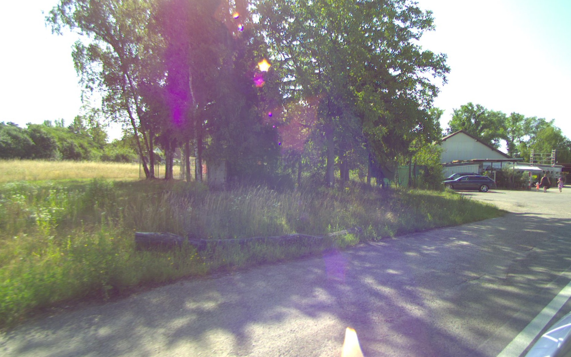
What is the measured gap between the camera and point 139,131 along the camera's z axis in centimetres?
2396

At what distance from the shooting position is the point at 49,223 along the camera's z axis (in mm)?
6665

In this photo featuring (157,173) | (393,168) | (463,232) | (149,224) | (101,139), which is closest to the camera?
(149,224)

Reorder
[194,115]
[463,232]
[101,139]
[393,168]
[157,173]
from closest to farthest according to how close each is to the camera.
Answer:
[463,232]
[194,115]
[393,168]
[101,139]
[157,173]

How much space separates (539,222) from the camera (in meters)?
10.7

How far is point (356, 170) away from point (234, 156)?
1024 centimetres

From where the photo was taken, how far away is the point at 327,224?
7.96 m

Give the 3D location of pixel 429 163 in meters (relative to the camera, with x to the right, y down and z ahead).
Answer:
(11.76, -1.15, 26.84)

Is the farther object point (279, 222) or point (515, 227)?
point (515, 227)

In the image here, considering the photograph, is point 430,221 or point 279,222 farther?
point 430,221

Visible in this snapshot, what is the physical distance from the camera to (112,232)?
6415mm

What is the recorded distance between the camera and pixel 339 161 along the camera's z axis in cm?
1720

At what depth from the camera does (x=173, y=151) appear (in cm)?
2498

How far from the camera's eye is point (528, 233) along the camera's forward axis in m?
8.53

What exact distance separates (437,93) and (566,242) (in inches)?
475

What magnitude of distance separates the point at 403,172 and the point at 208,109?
15.7 metres

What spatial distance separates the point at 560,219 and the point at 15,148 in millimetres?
68878

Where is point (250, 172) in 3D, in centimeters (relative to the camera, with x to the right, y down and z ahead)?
(-154, -26, 1440)

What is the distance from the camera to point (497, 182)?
36.0 metres

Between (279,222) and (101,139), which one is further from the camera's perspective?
(101,139)

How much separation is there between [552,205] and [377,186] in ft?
29.9

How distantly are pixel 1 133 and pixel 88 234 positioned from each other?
6499 centimetres

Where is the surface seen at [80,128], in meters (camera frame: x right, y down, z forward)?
(-15.17, -3.57, 24.50)
